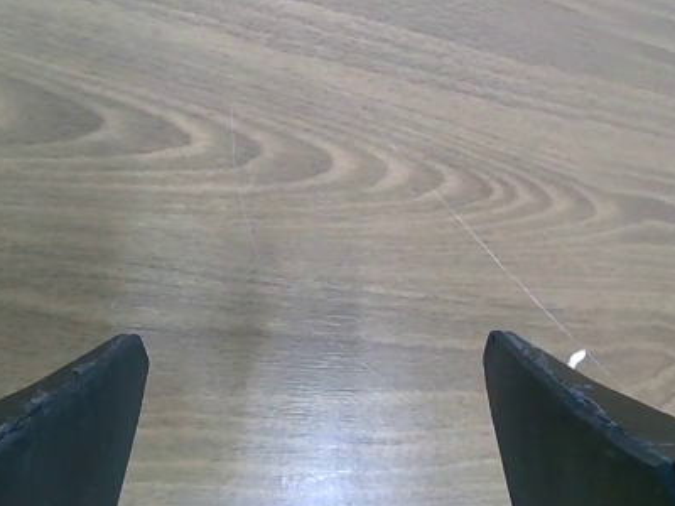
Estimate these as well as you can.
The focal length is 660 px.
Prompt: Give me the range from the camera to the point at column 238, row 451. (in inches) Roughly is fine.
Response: 8 inches

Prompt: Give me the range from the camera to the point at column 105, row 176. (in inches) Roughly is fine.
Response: 8 inches

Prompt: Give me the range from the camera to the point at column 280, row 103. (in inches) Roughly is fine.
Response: 9 inches

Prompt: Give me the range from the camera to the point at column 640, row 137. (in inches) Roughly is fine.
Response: 11 inches

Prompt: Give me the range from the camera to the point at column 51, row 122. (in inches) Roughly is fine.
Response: 8 inches

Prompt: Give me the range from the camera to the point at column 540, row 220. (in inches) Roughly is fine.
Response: 10 inches

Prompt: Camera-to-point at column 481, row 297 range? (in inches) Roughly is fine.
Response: 10 inches

